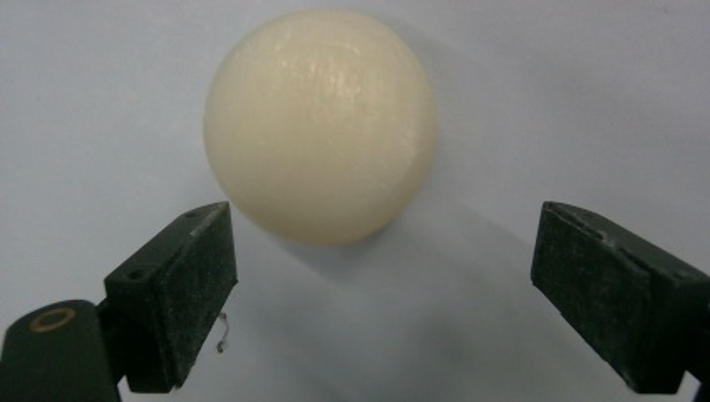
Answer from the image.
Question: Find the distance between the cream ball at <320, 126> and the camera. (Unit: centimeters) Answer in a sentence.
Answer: It's about 9.2 cm away.

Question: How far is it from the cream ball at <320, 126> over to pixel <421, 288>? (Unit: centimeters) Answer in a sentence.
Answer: I get 6.4 cm.

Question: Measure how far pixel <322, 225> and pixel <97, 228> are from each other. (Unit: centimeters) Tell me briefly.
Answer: Roughly 10.0 cm in a straight line.

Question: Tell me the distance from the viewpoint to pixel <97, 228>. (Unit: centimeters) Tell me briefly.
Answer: Depth: 13.8 cm.

